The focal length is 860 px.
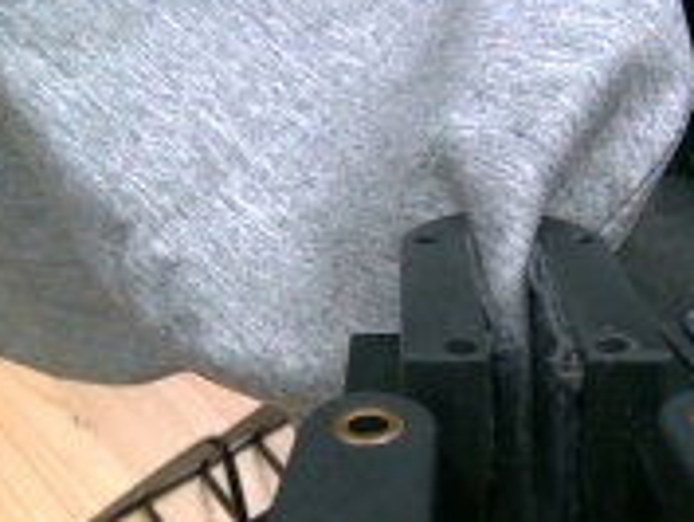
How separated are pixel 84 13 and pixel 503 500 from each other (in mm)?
138

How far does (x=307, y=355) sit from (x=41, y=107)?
74 millimetres

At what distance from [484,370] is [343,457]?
18mm

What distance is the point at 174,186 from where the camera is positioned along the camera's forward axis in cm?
16.7

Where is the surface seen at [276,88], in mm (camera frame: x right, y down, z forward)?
(-14, -35, 176)

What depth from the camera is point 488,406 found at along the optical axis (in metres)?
0.078

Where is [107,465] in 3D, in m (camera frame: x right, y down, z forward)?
(-0.112, 0.097, 0.421)

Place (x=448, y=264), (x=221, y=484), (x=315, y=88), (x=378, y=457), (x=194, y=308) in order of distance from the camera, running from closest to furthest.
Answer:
(x=378, y=457), (x=448, y=264), (x=194, y=308), (x=315, y=88), (x=221, y=484)

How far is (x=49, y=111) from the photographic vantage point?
169 mm

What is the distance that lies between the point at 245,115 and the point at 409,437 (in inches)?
4.62

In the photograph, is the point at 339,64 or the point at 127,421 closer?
the point at 339,64

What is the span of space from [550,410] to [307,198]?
0.089 meters

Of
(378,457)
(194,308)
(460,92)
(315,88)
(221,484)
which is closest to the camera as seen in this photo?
(378,457)

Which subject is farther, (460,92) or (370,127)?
(370,127)

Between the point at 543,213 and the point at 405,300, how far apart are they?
35mm

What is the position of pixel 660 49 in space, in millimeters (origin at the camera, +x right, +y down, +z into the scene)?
(53, -36, 139)

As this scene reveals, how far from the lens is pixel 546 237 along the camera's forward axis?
105mm

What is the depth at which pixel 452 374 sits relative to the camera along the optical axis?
7.7cm

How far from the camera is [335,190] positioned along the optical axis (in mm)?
162

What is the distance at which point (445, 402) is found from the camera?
78 mm

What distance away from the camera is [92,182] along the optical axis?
163 mm

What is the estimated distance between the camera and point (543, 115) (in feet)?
0.387

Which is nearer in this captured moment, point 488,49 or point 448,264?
point 448,264
